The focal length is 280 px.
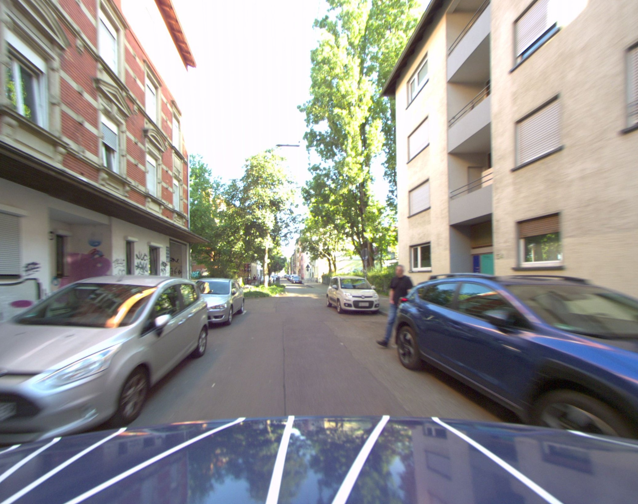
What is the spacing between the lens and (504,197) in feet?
29.0

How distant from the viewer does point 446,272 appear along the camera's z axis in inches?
455

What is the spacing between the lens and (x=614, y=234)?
613cm

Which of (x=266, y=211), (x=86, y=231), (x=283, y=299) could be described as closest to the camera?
(x=86, y=231)

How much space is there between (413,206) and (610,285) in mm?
9032

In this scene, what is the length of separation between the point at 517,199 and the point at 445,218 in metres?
3.33

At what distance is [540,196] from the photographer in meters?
7.78

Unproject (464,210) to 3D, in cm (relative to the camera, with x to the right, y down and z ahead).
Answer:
(506, -140, 1066)

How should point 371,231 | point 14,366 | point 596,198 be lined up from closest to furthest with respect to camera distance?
1. point 14,366
2. point 596,198
3. point 371,231

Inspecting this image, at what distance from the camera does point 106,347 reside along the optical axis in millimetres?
2679

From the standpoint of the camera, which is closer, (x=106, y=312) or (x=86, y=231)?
(x=106, y=312)

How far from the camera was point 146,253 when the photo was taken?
10772 millimetres

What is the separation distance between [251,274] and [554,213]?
47787 mm

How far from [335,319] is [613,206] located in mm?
7271

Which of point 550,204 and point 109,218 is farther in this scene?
point 109,218

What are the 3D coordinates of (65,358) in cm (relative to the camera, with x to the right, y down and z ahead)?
(-247, 102, 240)

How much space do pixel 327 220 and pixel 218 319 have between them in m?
21.0

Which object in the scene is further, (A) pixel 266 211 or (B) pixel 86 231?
(A) pixel 266 211

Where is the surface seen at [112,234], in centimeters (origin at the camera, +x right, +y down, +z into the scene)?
(-681, -59, 864)

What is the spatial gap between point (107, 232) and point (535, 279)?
12447mm

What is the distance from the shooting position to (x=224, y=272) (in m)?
27.4

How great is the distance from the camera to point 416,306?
4.73 metres

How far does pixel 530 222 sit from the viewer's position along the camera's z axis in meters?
8.11
